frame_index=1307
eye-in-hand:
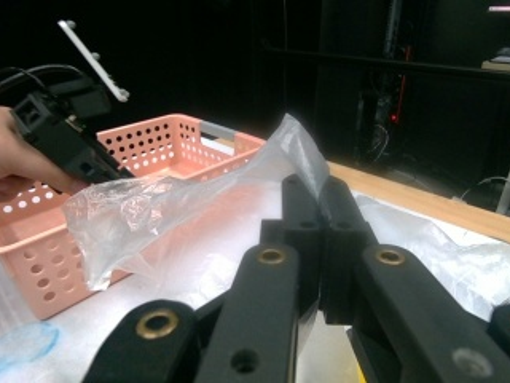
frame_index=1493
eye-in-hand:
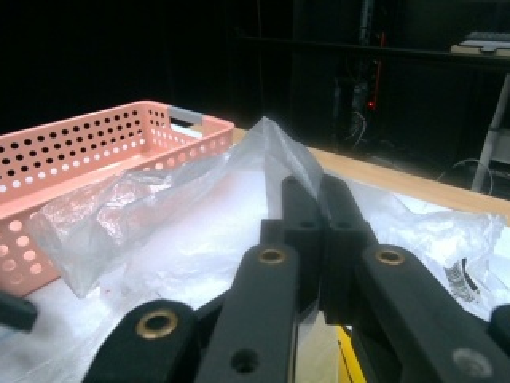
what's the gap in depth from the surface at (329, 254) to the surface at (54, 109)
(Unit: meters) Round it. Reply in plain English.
Roughly 1.1 meters farther from the camera.

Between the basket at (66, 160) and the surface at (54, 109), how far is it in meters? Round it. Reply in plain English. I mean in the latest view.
Approximately 0.8 meters.

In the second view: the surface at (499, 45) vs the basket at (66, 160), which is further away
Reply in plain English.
Looks like the surface at (499, 45).

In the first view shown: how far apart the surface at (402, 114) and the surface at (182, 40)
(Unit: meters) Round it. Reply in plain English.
They're about 1.2 meters apart.

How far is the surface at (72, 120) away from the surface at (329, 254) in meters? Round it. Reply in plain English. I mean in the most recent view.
0.5 meters or so.

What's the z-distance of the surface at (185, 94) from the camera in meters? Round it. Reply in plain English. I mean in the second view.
Somewhere near 1.6 meters.

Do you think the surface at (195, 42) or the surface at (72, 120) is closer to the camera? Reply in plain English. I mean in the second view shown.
It's the surface at (72, 120).

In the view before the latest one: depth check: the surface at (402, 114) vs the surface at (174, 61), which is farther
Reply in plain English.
It's the surface at (402, 114).

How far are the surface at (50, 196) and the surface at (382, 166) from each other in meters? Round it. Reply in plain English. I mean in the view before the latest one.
roughly 1.8 meters

